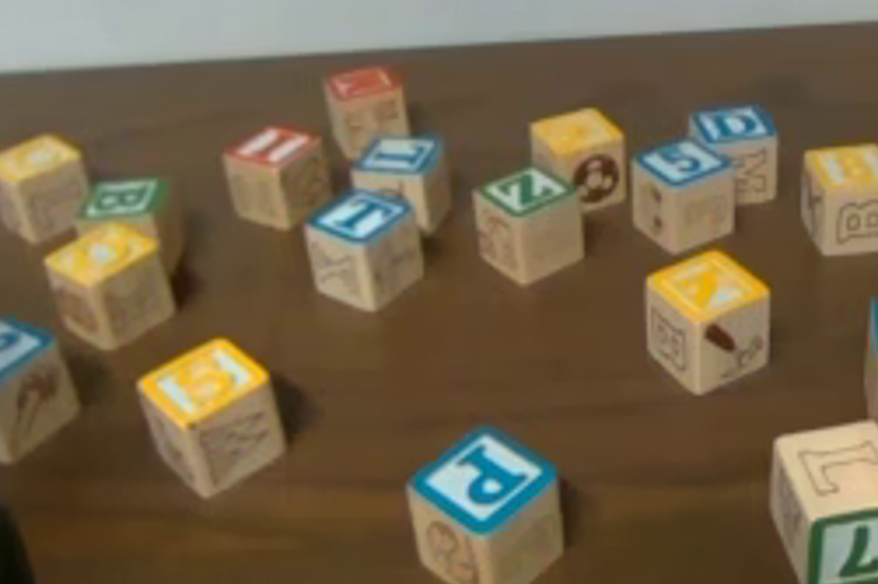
**With x set to the cube seen at x=841, y=494's center column, would img[:, :x] contain the block seen at x=484, y=491's center? Return JSON.**
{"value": "yes"}

**Held up as a printed transparency and seen from its printed side, which side of the block seen at x=484, y=491 would the cube seen at x=841, y=494 be on, left or right? Return JSON.**
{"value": "right"}

